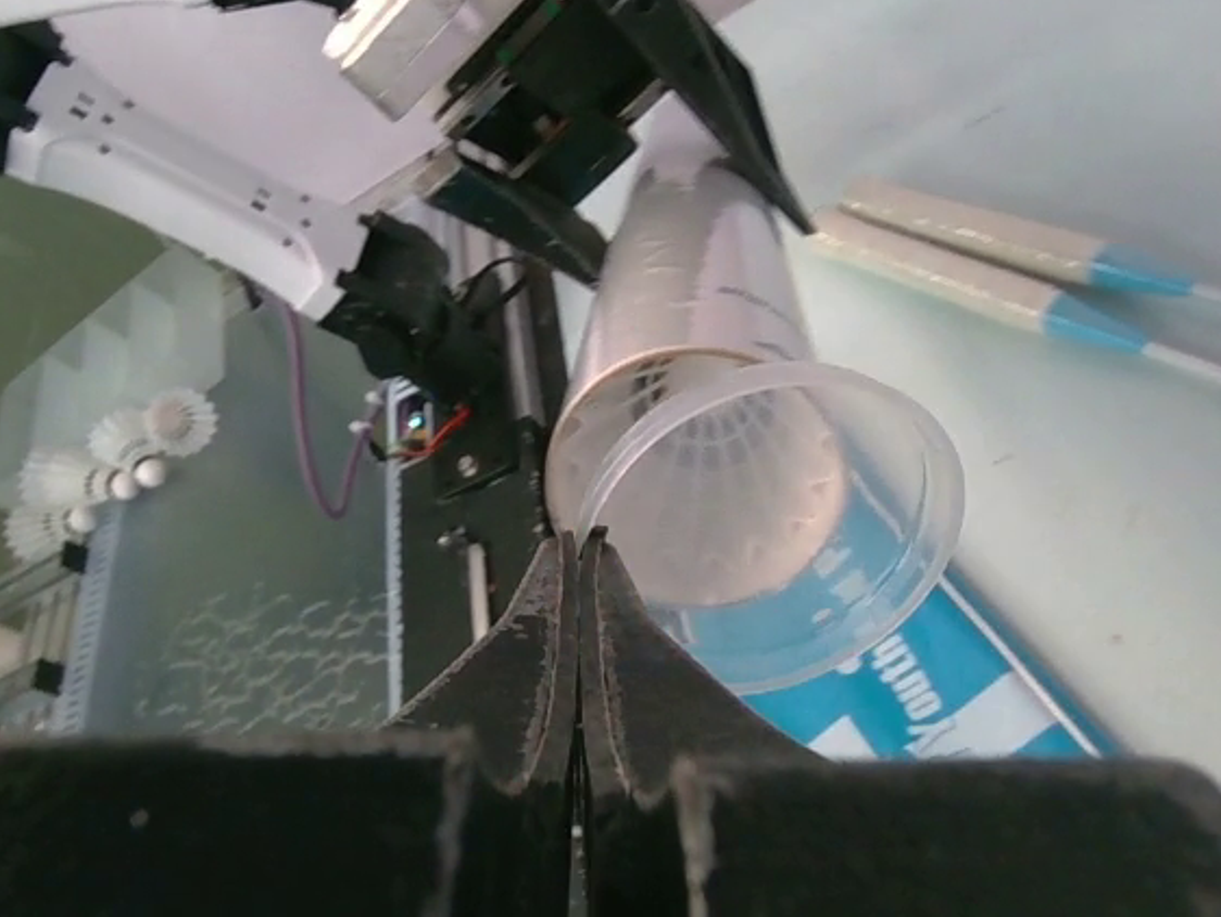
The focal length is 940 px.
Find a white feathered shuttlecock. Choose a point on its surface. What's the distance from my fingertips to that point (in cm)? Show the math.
Where the fingertips would meet: at (580, 559), depth ≈ 14.9 cm
White feathered shuttlecock: at (66, 479), depth ≈ 89.3 cm
Ahead = object depth − fingertip depth = 89.3 − 14.9 = 74.4 cm
Right of the fingertips ≈ -50.1 cm
Down from the fingertips ≈ 0.8 cm
Total distance = √(ahead² + right² + down²) = √(74.4² + (-50.1)² + 0.8²) = 89.7 cm
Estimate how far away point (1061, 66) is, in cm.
57.1
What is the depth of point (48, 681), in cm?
82.1
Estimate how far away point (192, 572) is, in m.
0.797
